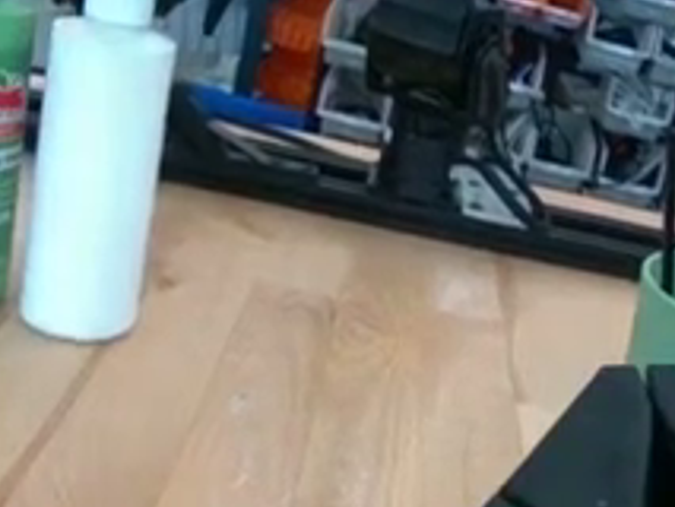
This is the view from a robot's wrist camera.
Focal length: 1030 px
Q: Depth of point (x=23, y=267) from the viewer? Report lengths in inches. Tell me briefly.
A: Approximately 21.2 in.
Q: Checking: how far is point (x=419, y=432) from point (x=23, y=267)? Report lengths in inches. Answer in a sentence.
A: My estimate is 8.4 in.
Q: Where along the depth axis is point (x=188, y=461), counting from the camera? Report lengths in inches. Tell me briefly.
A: Somewhere near 16.2 in.
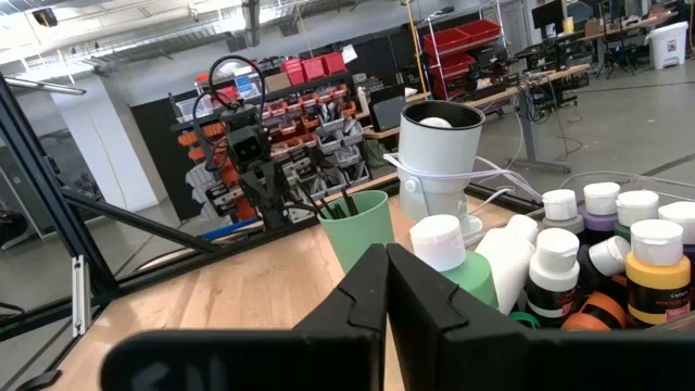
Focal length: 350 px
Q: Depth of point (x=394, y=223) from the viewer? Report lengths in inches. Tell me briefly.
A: Approximately 25.5 in.
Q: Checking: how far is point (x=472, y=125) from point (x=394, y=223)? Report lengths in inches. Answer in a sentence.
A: My estimate is 10.3 in.
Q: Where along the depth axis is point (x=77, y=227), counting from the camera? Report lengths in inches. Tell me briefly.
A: Somewhere near 25.6 in.
